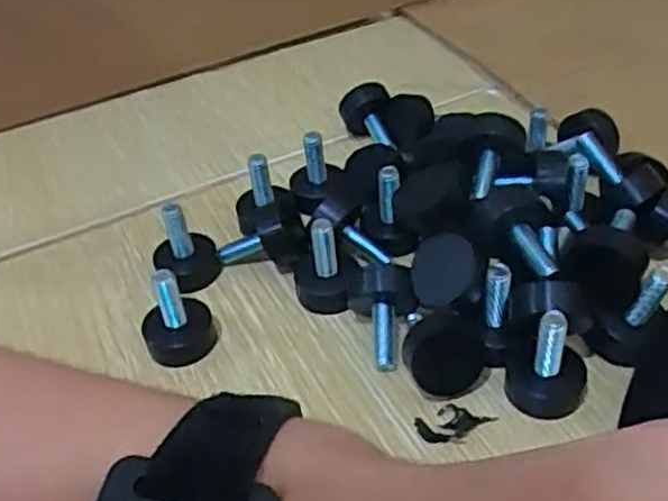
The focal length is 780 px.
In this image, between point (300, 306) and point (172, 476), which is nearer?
point (172, 476)

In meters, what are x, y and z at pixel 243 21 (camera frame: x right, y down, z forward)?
(-0.057, -0.144, 0.488)

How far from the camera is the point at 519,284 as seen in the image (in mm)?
247

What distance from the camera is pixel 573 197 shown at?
0.959 feet

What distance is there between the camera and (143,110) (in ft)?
1.346

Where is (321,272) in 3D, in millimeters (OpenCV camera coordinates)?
(-5, 8, 283)

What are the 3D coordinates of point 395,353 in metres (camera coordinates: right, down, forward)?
(0.021, 0.034, 0.260)

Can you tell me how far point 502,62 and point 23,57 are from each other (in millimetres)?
241

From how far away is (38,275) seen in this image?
31.7 centimetres

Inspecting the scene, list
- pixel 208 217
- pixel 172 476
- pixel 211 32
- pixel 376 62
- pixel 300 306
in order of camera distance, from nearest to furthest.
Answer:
1. pixel 172 476
2. pixel 300 306
3. pixel 208 217
4. pixel 376 62
5. pixel 211 32

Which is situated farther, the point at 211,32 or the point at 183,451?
the point at 211,32

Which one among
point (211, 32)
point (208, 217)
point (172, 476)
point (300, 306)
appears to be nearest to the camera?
point (172, 476)

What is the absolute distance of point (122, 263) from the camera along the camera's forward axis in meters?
0.317

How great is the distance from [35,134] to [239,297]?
0.588 feet

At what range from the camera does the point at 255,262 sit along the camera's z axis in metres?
0.309

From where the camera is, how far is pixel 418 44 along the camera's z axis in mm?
439

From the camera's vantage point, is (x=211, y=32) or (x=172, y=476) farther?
(x=211, y=32)

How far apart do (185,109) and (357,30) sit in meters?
0.117

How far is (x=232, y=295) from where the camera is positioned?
29.6 centimetres

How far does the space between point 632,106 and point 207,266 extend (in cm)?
21.7

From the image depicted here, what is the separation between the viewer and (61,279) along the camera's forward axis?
31.5cm

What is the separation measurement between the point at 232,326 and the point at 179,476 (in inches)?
5.10

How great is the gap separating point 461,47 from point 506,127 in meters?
0.146
